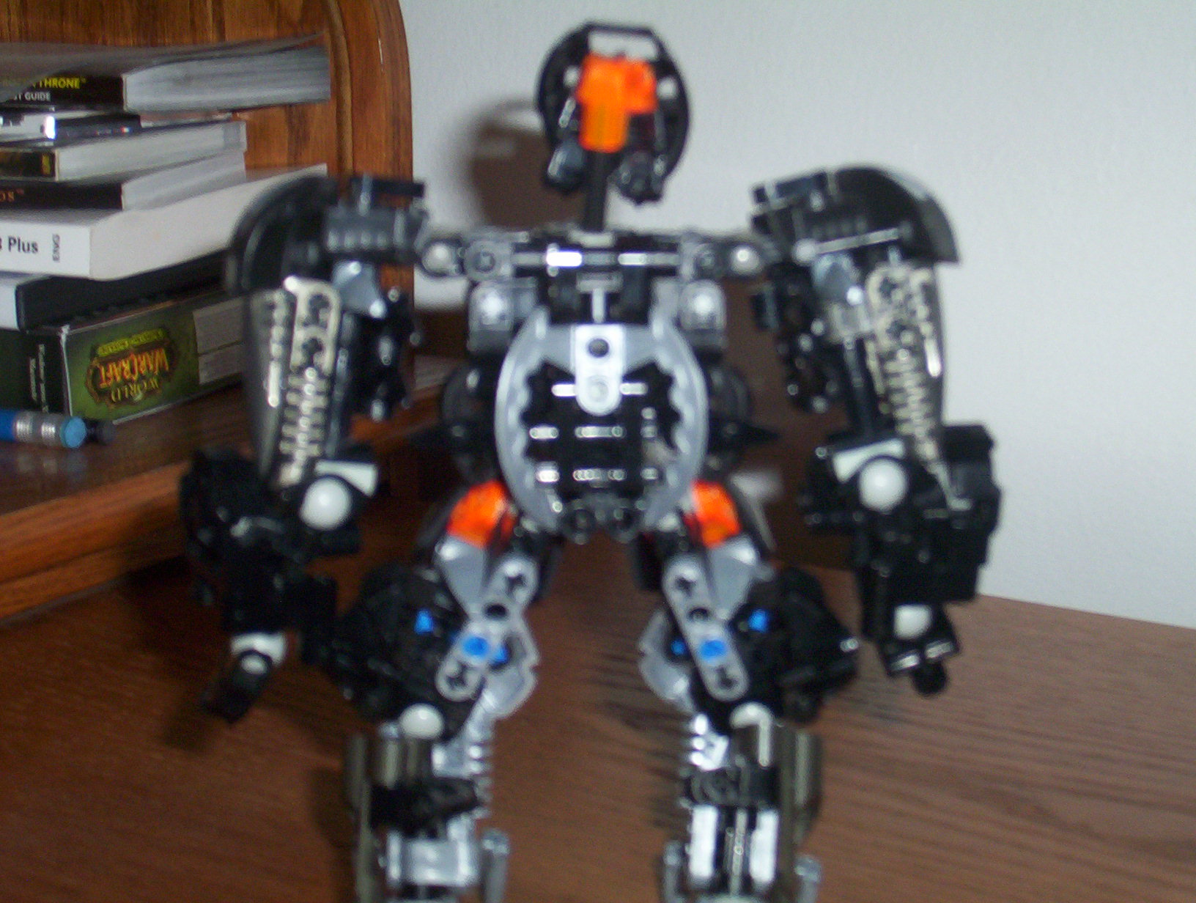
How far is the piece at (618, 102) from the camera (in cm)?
55.5
